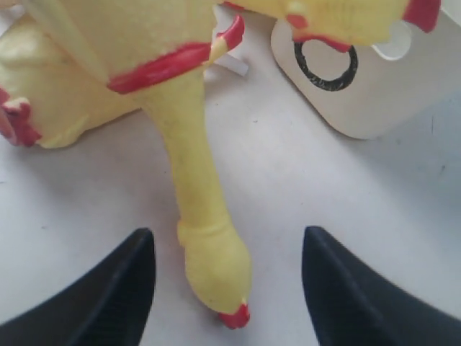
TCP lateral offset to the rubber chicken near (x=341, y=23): right by 6cm
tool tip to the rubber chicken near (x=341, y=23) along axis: 9cm
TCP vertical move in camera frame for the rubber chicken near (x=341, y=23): up
